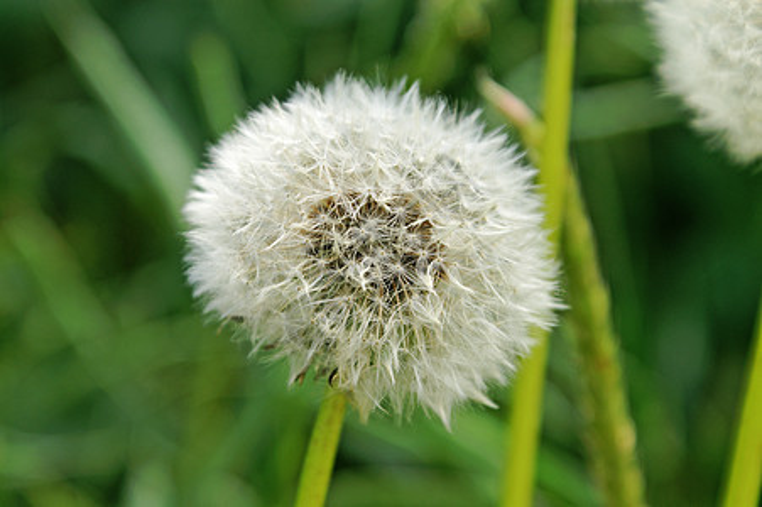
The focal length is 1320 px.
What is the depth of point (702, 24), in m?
0.156
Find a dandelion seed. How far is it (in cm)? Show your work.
Pixel: (374, 245)
Edges: (208, 164), (546, 327)
Apparent size = sqrt((546 - 208)^2 + (327 - 164)^2) = 375 px
Actual size: about 4.0 cm
Distance = focal length * actual size / apparent size = 1320 * 4.0 / 375 = 14.1 cm
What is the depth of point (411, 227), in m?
0.141
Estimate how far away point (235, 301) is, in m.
0.141
